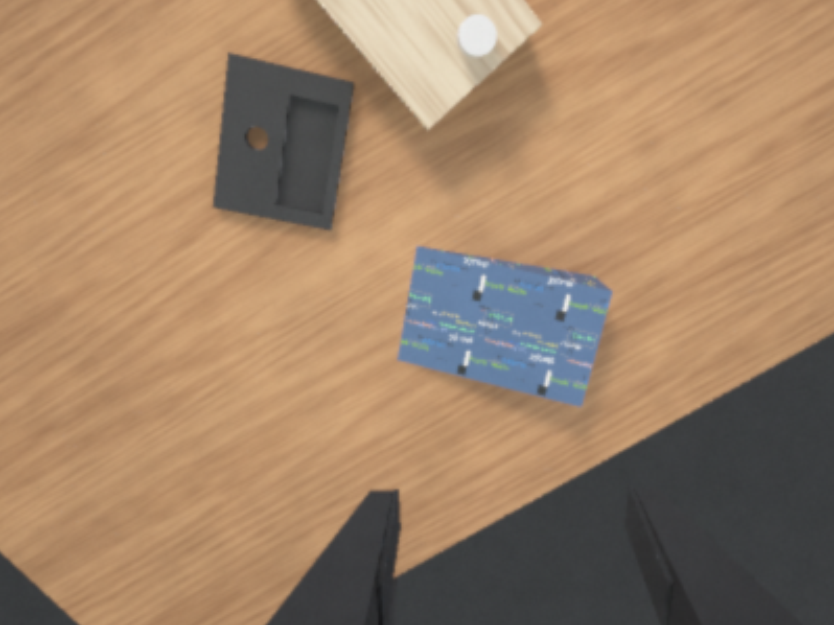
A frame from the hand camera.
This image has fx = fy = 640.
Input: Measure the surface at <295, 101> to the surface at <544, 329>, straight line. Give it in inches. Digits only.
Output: 9.0
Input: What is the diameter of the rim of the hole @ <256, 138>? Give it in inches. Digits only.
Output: 0.6
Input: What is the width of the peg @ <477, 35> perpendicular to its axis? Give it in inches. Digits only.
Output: 0.8
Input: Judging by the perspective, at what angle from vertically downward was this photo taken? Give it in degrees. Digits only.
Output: 18
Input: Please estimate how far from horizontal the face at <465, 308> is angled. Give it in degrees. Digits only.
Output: 18
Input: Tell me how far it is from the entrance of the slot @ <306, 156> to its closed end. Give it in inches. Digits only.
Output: 0.3
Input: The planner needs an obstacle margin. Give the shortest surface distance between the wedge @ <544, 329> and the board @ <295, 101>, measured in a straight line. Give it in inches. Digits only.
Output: 2.4
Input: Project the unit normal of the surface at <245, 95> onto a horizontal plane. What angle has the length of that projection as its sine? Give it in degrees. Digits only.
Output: 0
